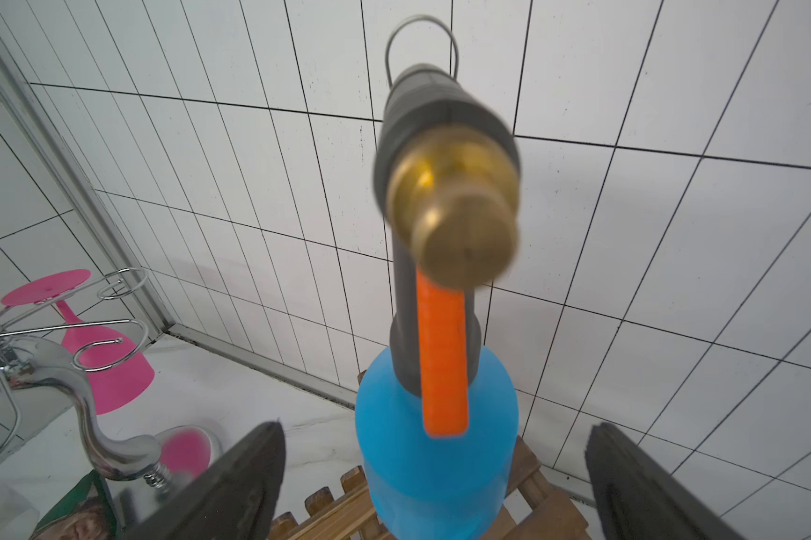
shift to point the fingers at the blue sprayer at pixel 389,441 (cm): 2.4 left / 5.6 down
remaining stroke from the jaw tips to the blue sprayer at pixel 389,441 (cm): 3.8
